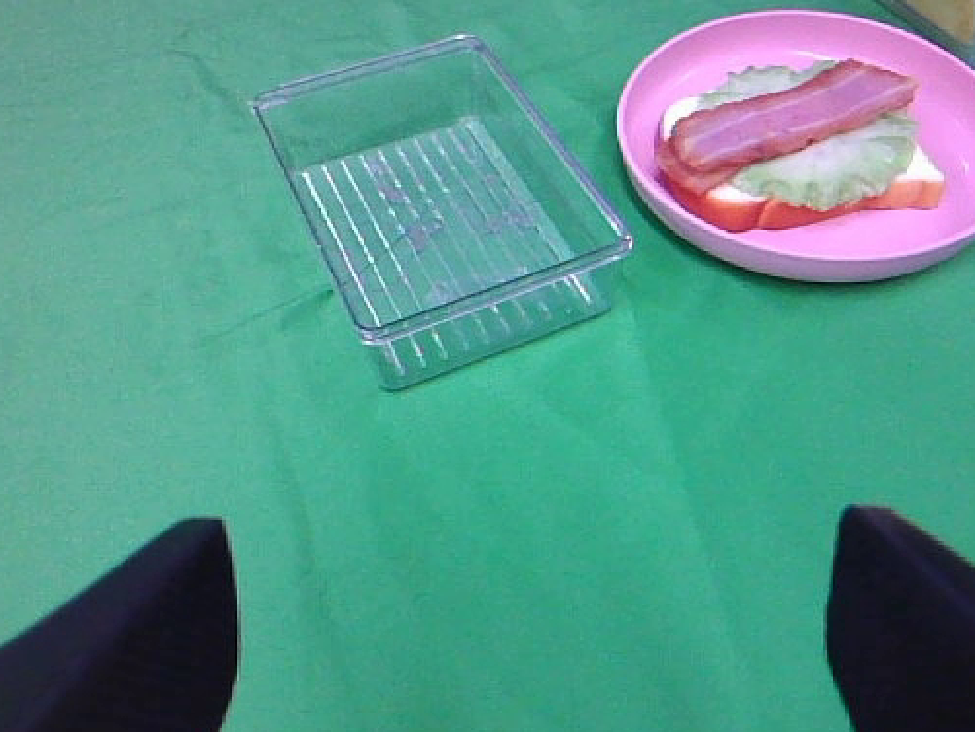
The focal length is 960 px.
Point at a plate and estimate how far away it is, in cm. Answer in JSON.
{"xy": [968, 127], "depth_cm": 53.7}
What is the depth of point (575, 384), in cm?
44.4
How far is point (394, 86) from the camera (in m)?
0.544
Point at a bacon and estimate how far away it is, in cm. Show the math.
Pixel: (713, 145)
Endpoints: (661, 167), (890, 72)
Size in pixels = √((890 - 661)² + (167 - 72)²) = 248 px
Physical size ≈ 13.8 cm
Depth = focal length × physical size / size in pixels = 960 × 13.8 / 248 = 53.4 cm
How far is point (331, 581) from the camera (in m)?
0.384
